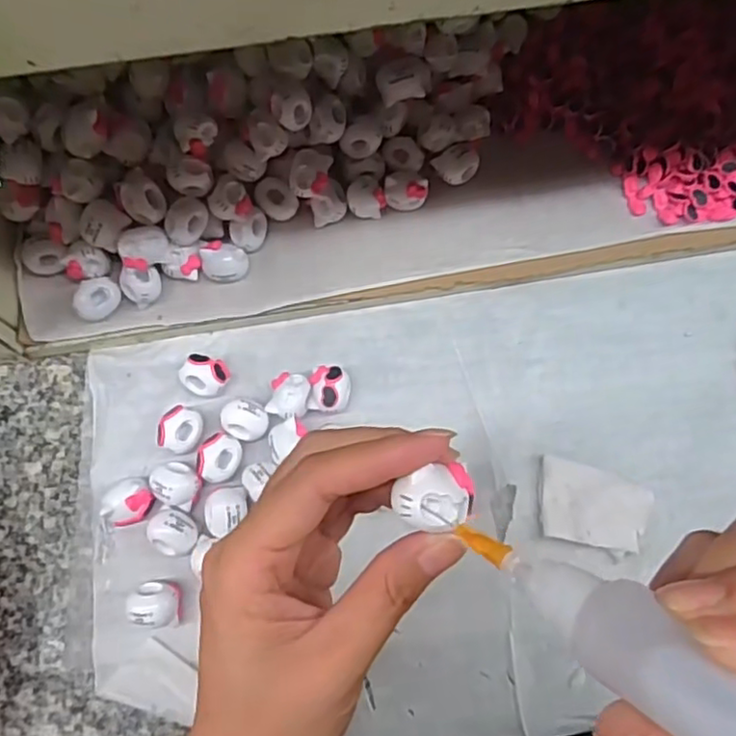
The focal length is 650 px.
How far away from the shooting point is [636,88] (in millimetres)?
407

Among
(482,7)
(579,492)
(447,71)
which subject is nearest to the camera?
(482,7)

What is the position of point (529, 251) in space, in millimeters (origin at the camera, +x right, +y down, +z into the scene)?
(94, -68, 379)

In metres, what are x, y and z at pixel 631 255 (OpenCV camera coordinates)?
(0.154, -0.066, 0.378)

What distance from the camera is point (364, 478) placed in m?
0.184

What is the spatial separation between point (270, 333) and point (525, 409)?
15.2 centimetres

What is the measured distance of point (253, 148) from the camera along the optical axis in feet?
1.137

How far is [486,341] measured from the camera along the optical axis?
37.4 cm

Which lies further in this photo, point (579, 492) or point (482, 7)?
point (579, 492)

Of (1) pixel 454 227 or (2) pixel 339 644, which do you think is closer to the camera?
(2) pixel 339 644

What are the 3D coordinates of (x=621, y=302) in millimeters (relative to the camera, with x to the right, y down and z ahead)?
(151, -39, 385)

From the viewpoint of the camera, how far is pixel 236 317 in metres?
0.364

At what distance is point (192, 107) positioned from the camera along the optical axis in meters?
0.348

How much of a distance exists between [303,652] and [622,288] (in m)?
0.295

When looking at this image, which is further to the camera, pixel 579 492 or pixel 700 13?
pixel 700 13

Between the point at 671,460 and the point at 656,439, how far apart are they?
0.53 inches

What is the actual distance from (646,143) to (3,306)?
0.374 metres

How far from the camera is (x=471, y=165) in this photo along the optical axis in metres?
0.382

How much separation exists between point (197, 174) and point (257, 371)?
0.111m

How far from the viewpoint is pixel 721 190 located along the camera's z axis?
15.01 inches

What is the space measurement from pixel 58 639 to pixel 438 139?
1.112 feet

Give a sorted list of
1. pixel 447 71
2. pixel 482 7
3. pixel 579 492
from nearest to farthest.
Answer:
pixel 482 7
pixel 579 492
pixel 447 71

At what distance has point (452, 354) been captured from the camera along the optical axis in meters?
0.372
